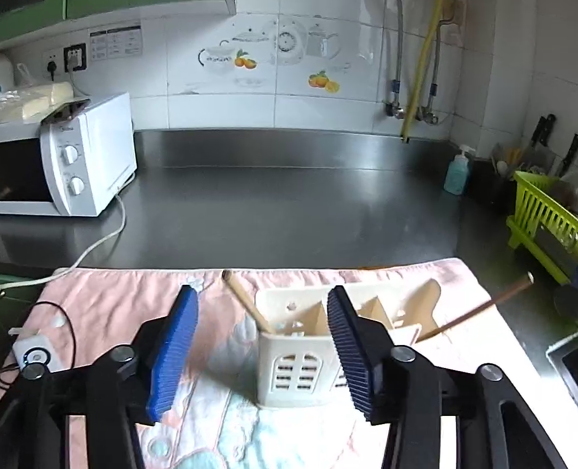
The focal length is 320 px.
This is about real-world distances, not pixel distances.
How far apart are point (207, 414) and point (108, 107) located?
69.4 centimetres

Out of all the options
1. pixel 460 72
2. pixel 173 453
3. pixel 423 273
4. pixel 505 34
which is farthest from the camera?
pixel 460 72

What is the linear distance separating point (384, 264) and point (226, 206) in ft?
1.293

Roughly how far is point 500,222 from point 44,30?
1.355 metres

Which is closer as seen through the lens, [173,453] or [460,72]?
[173,453]

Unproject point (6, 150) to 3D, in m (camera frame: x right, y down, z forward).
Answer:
(-0.670, -0.189, 0.505)

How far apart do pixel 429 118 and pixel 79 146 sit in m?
1.028

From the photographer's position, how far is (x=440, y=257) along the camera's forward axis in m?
0.634

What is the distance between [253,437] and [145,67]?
3.117ft

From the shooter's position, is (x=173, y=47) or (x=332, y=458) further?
(x=173, y=47)

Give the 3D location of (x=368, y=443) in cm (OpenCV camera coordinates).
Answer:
(9.4, 23.7, 29.1)

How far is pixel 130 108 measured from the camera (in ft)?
2.514

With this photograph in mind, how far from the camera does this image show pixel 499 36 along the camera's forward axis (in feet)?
2.246

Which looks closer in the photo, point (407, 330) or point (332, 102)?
point (407, 330)

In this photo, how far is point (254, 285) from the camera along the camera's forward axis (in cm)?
50.5

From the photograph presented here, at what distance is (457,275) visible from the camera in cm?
54.8

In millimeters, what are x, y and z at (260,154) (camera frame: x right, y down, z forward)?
(-89, -251, 969)

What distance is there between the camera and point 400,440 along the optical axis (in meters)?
0.052

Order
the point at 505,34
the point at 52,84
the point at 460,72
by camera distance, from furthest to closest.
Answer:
the point at 460,72
the point at 505,34
the point at 52,84

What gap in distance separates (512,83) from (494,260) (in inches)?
25.13

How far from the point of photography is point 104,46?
2.316 ft

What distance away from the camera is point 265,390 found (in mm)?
306

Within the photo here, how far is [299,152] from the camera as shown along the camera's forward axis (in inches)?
38.75
